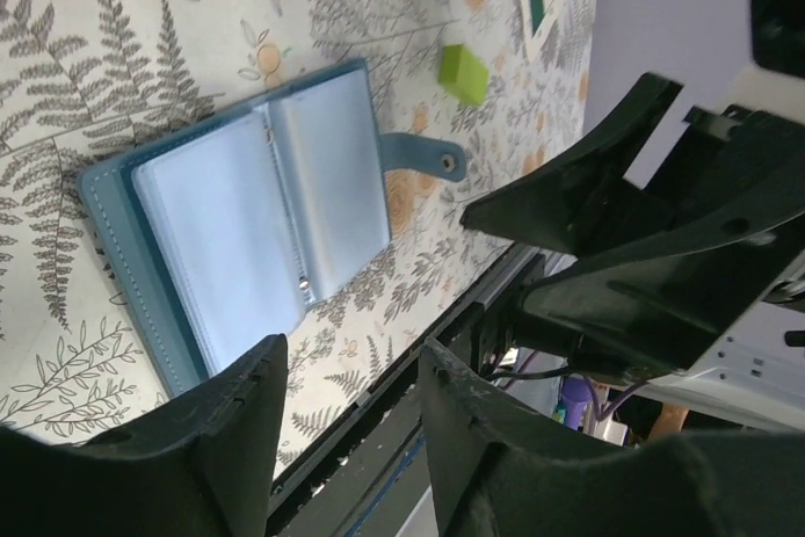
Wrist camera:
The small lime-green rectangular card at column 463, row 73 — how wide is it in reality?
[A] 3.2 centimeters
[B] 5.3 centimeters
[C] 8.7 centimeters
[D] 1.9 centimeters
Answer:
A
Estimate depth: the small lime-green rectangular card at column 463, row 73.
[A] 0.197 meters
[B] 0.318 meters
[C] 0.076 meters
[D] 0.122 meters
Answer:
B
